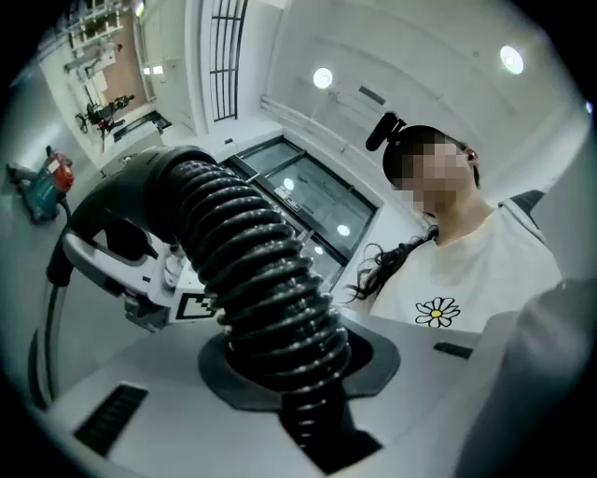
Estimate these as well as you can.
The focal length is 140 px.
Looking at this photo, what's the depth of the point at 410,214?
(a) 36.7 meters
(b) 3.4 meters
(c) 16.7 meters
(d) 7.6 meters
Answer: (b)
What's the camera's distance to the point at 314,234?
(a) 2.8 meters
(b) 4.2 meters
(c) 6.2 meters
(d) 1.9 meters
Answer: (a)
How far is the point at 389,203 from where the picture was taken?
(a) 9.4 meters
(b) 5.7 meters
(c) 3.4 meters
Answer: (c)
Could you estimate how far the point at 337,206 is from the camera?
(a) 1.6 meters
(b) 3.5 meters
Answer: (b)
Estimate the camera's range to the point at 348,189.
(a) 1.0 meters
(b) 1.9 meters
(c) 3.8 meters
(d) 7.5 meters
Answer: (c)
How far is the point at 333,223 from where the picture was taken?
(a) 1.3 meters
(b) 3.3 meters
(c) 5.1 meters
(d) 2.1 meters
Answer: (b)
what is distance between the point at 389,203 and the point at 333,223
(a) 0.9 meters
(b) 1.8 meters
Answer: (b)
